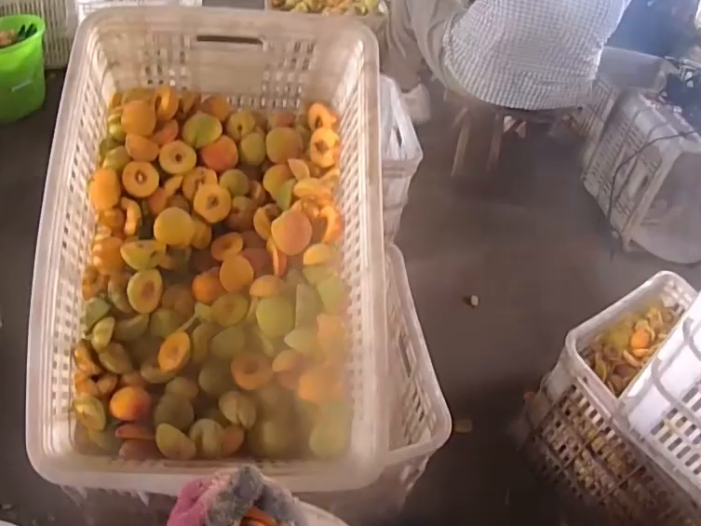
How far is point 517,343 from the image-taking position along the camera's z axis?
3.536 feet

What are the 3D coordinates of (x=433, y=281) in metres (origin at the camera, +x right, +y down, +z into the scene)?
(0.181, 0.039, 1.250)

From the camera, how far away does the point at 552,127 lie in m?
1.645

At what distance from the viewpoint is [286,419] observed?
0.623 meters

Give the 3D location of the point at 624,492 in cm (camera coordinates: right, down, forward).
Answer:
(40.6, 34.0, 73.3)

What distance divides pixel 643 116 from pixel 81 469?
1.364 metres

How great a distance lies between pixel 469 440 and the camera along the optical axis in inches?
38.06

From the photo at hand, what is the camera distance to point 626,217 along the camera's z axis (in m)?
1.334

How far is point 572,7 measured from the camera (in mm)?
1025

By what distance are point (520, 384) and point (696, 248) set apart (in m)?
0.750

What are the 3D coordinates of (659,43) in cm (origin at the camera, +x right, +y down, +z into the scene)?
(99.5, -71.4, 156.3)

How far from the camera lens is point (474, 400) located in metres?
0.999

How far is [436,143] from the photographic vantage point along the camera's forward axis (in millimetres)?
1557

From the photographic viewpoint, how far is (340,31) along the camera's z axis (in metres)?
0.649
